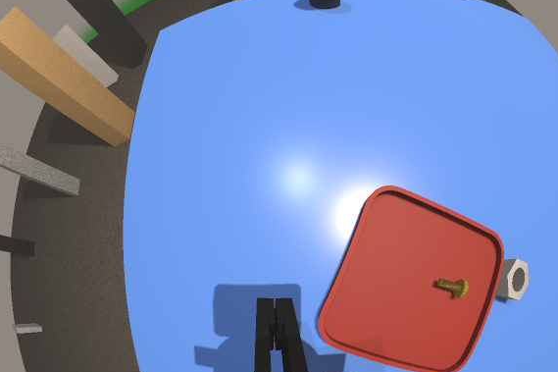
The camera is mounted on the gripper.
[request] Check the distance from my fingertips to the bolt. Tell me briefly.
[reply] About 13.7 centimeters.
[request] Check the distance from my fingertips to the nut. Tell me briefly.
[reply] About 18.9 centimeters.
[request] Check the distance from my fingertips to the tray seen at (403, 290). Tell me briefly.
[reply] About 10.3 centimeters.
